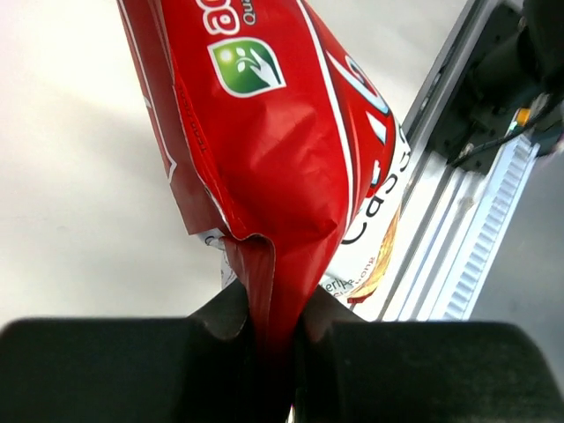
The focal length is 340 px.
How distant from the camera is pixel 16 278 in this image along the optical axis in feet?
0.89

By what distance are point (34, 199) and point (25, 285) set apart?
69mm

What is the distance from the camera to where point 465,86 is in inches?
13.96

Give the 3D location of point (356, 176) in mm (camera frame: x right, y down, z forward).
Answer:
(19, -10, 89)

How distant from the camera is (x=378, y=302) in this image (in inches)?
12.71

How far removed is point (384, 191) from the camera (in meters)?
0.12

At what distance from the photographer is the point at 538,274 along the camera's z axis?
1.176ft

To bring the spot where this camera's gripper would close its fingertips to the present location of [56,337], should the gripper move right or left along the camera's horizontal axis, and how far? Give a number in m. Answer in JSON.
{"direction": "left", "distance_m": 0.020}

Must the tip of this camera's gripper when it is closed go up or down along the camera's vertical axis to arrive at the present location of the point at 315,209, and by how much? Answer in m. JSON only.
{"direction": "up", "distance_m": 0.021}

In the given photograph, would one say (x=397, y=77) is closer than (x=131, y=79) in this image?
No

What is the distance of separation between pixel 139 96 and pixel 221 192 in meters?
0.27

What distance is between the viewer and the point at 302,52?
0.276ft

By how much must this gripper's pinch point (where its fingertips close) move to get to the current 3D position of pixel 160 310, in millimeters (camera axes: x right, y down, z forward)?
(-101, 61, 138)

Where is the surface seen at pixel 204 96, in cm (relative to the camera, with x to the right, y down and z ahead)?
(-1.8, -2.7, 7.8)

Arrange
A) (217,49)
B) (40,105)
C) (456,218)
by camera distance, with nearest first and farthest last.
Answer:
(217,49), (40,105), (456,218)

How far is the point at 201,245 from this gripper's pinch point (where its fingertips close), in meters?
0.17

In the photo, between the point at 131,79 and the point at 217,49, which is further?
the point at 131,79

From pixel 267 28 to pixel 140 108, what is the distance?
0.26 meters

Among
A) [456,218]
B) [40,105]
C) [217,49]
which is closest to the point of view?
[217,49]

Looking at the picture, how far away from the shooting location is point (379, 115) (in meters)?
0.10

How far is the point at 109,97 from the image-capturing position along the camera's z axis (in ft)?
0.98

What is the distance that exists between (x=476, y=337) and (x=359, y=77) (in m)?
0.09

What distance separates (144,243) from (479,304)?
326mm

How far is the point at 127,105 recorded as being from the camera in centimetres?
30.1

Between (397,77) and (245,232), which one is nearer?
(245,232)

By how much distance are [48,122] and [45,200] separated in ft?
0.22

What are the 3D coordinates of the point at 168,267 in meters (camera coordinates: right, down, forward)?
(-0.098, 0.045, 0.292)
